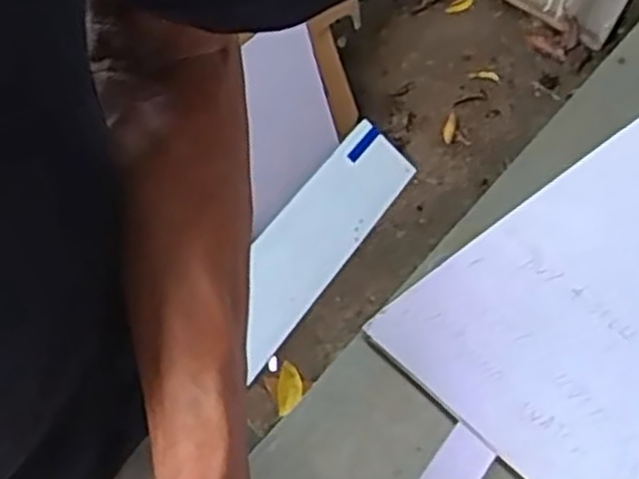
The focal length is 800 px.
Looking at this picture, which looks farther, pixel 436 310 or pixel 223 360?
pixel 436 310

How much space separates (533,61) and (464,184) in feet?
1.518

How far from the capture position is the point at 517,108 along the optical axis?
6.093 feet

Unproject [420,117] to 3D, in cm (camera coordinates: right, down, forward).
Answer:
(22.4, -26.7, 179.8)

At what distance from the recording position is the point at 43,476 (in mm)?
331

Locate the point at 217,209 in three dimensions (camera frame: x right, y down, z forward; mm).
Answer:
(-45, -13, 357)

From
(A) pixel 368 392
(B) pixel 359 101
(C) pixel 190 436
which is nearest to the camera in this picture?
(C) pixel 190 436

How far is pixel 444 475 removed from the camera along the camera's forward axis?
44.9cm

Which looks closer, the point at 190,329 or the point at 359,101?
the point at 190,329

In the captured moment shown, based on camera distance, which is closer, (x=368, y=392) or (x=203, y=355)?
(x=203, y=355)

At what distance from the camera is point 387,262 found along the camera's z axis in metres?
1.536

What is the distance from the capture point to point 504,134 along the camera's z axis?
178.4 centimetres

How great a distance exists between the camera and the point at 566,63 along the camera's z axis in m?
1.925

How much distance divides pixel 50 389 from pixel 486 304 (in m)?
0.300

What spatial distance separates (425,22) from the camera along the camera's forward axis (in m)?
2.040

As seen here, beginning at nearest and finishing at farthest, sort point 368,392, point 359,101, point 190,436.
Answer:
point 190,436 < point 368,392 < point 359,101

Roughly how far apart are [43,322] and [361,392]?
0.234m

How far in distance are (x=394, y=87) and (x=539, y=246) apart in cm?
137.6

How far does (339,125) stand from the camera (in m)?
1.687

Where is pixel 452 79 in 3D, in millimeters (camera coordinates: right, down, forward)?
(314, -372, 1912)

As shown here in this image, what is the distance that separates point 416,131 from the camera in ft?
5.788

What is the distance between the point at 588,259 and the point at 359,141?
1113 mm

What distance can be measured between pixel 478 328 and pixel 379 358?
0.220 ft
